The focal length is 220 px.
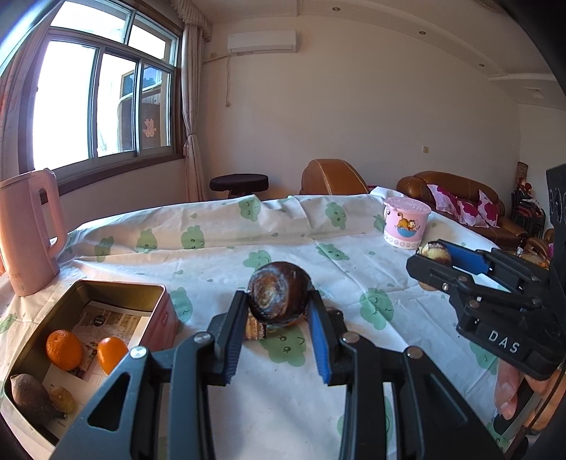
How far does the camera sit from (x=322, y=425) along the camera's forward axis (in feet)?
0.379

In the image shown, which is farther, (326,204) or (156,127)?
(156,127)

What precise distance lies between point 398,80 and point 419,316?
9.518ft

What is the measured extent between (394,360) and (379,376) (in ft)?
0.053

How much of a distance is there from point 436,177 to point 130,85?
131.73 inches

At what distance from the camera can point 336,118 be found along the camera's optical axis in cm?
209.8

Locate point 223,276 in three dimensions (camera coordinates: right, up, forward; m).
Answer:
(-0.076, -0.049, 0.297)

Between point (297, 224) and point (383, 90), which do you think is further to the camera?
point (383, 90)

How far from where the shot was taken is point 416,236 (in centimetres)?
35.9

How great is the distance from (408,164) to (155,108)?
9.640 feet

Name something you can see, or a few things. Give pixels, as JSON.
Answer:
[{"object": "brown pear-shaped fruit", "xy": [30, 395]}, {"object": "small yellowish fruit", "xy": [63, 399]}, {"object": "open rectangular metal tin", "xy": [88, 294]}]

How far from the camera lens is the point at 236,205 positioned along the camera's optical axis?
0.415 metres

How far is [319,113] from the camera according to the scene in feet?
6.861

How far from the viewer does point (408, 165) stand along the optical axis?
88.00 inches

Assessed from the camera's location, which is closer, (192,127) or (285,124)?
(192,127)

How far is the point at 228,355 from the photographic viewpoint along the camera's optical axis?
2.83 inches

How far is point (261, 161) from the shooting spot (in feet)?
7.761

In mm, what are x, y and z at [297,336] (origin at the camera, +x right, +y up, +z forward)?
(21, -95, 202)
